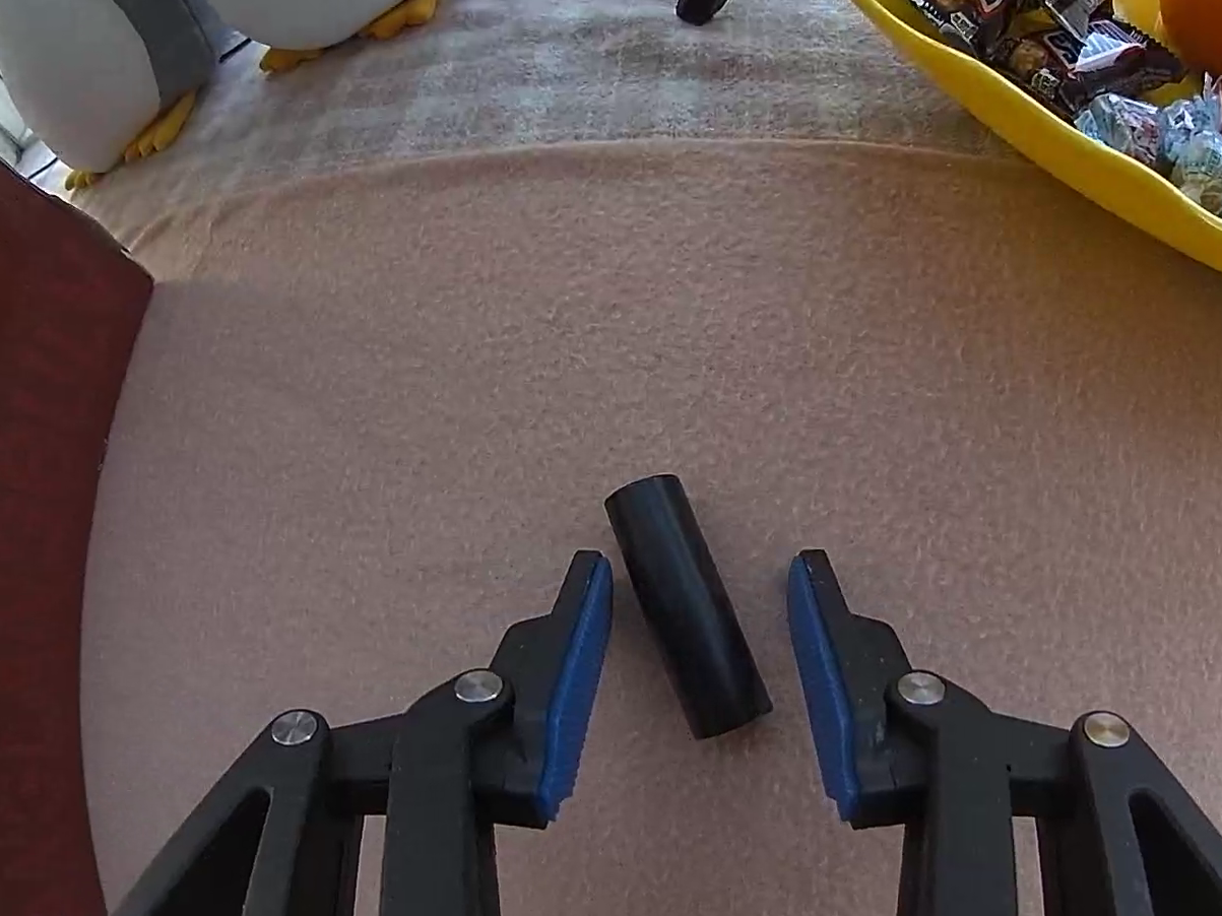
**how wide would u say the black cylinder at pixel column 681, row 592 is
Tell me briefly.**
Approximately 1.6cm.

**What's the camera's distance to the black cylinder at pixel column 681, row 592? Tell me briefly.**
The depth is 11.5cm.

